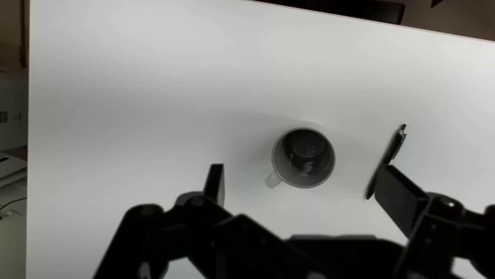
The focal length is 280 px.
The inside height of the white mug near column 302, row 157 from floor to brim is 12.2 centimetres.
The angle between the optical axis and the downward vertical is 18°.
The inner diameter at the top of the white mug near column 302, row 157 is 7.8 centimetres.
